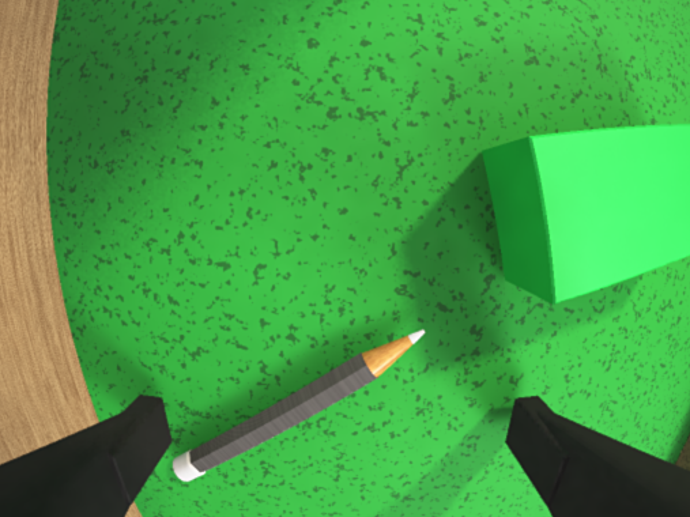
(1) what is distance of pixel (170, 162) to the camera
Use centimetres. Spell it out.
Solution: Nine centimetres.
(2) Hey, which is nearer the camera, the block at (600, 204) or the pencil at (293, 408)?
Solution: The block.
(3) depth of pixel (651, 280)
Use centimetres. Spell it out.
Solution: Ten centimetres.
